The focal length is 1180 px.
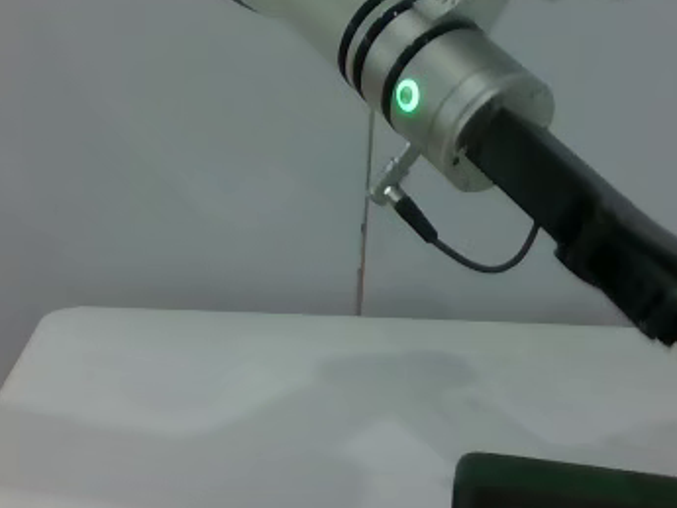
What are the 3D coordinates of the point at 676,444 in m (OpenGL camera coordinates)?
(0.192, -0.108, -0.685)

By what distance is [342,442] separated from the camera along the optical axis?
676 mm

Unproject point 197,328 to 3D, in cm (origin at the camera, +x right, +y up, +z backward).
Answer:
(-9.8, -5.1, -82.4)

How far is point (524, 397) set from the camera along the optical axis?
74.1 cm

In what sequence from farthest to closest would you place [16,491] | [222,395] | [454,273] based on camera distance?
1. [454,273]
2. [222,395]
3. [16,491]

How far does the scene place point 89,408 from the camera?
69.7cm

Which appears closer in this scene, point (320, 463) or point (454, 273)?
point (320, 463)

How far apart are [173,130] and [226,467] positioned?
28.0 centimetres

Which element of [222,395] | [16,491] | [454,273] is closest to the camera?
[16,491]

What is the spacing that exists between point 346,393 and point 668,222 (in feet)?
0.936

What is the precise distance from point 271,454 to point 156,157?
10.47 inches

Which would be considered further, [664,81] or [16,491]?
[664,81]

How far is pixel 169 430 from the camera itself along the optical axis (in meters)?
0.678

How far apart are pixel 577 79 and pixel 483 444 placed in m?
0.286

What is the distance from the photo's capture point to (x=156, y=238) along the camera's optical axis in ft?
2.801

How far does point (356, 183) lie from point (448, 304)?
115 mm

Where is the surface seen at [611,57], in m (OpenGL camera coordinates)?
(0.190, 0.137, -0.822)

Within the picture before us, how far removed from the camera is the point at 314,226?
85.4 cm

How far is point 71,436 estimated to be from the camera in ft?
2.173

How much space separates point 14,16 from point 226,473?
1.176ft

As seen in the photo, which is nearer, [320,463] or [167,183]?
[320,463]

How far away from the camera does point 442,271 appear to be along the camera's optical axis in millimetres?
867

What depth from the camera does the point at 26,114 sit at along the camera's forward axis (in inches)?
32.33
